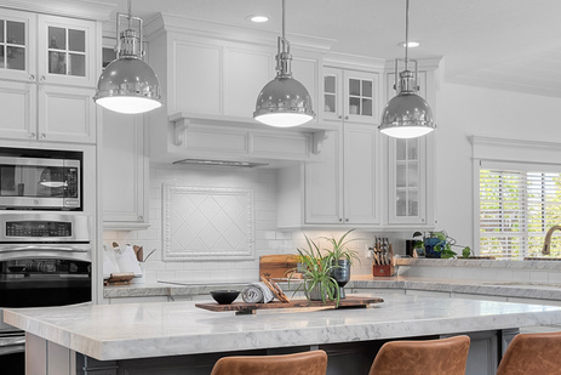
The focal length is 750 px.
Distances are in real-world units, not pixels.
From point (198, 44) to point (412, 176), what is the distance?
2.38 meters

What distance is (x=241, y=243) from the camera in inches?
246

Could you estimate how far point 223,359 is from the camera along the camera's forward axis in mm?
2051

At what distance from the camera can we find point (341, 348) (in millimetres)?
2887

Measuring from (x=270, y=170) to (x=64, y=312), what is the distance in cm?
359

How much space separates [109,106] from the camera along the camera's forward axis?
3.04 meters

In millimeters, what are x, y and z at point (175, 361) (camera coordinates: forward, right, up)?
(2495, -359, -590)

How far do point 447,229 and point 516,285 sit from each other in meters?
2.58

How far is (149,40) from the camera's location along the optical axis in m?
5.41

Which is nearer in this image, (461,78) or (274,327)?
(274,327)

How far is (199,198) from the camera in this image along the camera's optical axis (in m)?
6.03

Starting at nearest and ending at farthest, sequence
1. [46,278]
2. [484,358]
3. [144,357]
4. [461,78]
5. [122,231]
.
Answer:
[144,357], [484,358], [46,278], [122,231], [461,78]

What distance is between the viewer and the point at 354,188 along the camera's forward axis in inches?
252

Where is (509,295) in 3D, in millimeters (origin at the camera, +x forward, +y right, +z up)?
(4773, 1424, -682)

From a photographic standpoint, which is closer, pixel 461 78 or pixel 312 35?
pixel 312 35

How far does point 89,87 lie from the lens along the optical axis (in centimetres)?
480

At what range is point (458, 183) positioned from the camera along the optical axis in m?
7.67

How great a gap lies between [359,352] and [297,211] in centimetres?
329

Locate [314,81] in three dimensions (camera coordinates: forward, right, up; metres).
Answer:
(6.00, 0.26, 0.82)

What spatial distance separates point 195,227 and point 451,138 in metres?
3.01

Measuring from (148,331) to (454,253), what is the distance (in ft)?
17.3

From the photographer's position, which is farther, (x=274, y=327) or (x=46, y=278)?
(x=46, y=278)

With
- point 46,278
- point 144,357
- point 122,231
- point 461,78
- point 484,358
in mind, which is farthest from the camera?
point 461,78
